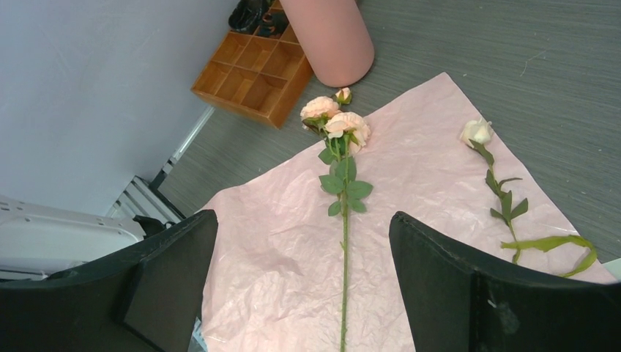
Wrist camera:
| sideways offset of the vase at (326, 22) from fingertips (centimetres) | 3.6 to the right |
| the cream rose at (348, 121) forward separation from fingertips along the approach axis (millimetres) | 334 |
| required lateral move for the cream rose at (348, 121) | right |
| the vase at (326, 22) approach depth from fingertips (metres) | 0.417 |
